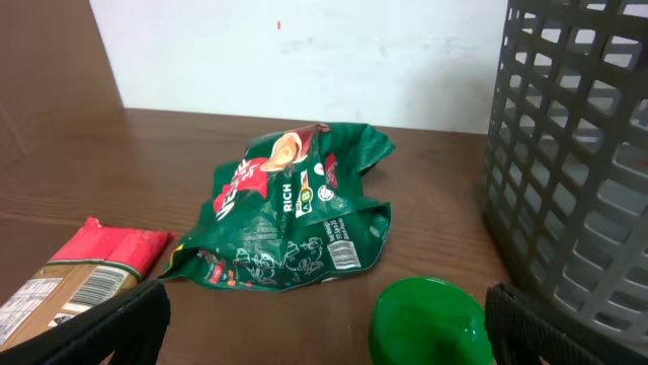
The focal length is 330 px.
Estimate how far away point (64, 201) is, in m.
0.416
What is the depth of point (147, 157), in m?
0.513
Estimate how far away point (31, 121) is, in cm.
52.1
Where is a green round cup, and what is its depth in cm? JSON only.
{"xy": [428, 331], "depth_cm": 18.0}
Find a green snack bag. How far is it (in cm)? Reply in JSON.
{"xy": [289, 232], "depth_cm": 27.2}
